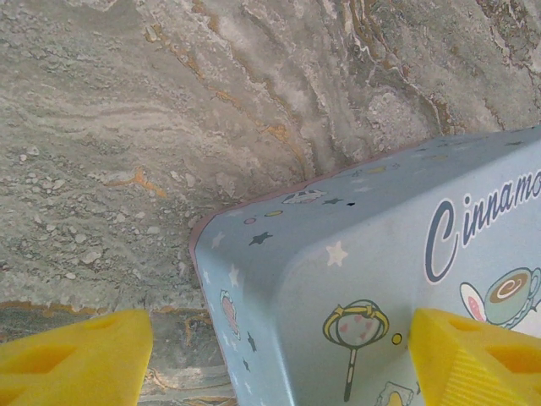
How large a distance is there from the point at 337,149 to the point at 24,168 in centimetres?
13.0

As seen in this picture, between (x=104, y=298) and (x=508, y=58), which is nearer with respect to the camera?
(x=104, y=298)

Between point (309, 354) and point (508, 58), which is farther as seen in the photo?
point (508, 58)

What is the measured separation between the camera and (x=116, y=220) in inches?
4.72

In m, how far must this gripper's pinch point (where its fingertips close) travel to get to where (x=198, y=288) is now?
0.054

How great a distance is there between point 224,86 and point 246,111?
0.044ft

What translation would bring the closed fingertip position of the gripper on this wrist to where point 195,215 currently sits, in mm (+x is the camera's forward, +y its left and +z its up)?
(41, 31, 30)

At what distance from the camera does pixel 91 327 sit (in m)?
0.078

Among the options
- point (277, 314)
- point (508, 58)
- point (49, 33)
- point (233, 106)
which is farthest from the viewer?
point (508, 58)

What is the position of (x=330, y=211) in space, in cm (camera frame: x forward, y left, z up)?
(9.6, -1.8, -0.2)

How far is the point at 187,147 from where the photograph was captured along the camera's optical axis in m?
0.130

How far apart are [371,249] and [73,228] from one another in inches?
3.86

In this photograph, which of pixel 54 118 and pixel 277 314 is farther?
pixel 54 118

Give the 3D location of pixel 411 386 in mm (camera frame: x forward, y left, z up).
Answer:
(96, -41, -53)

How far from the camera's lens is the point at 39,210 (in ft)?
0.354

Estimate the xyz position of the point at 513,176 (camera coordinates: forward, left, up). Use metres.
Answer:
(0.104, -0.078, 0.008)

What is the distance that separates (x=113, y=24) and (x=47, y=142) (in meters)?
0.046

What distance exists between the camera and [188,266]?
135 mm

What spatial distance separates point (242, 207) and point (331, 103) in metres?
0.071

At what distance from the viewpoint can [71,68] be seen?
0.108 metres

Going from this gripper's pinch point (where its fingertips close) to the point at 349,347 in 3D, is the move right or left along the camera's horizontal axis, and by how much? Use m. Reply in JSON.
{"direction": "right", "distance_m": 0.018}

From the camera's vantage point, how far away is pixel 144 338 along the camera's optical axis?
9.1cm

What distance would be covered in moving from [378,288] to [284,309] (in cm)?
2.7

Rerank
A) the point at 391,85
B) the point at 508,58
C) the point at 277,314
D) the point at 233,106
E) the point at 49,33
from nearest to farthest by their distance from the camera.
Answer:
the point at 277,314 < the point at 49,33 < the point at 233,106 < the point at 391,85 < the point at 508,58

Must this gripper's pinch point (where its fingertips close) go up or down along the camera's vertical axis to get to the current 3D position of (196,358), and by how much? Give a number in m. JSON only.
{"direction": "down", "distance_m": 0.031}

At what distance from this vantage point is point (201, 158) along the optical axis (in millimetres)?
133

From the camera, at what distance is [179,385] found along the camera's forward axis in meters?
0.138
